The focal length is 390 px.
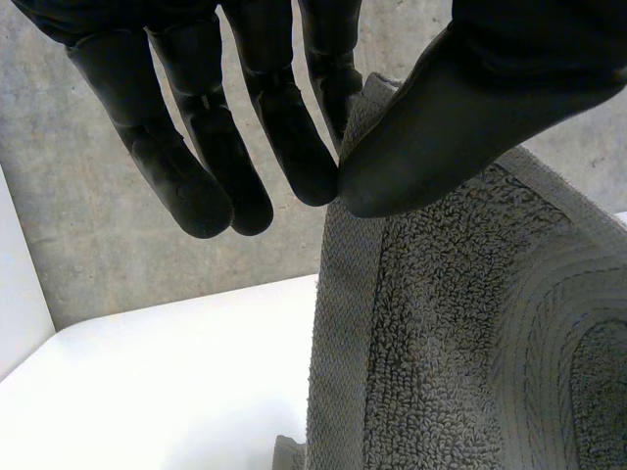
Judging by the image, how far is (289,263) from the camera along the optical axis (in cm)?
65.1

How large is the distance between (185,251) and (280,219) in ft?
0.527

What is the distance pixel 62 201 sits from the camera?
570 millimetres

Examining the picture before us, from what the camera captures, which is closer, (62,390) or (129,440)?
(129,440)

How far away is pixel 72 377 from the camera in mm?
442

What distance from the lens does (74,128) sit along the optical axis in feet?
1.821

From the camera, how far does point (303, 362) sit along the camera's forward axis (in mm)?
396

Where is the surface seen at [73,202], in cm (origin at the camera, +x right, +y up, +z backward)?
(-36.1, 5.4, -57.3)

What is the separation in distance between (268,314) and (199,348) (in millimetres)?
103

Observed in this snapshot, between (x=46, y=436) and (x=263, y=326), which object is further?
(x=263, y=326)

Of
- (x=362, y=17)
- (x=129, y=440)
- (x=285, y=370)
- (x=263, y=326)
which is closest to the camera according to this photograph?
(x=129, y=440)

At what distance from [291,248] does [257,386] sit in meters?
0.305

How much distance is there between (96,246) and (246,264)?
0.760 ft

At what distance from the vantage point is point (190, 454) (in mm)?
297

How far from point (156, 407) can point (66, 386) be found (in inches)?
5.60

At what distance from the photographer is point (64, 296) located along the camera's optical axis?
59.5 cm

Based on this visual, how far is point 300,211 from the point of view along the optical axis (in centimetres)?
63.7

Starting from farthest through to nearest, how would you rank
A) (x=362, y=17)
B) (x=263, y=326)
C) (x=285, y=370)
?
1. (x=362, y=17)
2. (x=263, y=326)
3. (x=285, y=370)

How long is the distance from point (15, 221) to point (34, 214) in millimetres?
26

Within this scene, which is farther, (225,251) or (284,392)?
(225,251)

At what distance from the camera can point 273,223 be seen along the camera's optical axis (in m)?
0.633

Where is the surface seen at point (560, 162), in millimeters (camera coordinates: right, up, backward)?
(453, 140, -701)

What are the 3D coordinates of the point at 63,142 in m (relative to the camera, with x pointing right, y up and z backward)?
(-0.366, 0.140, -0.556)
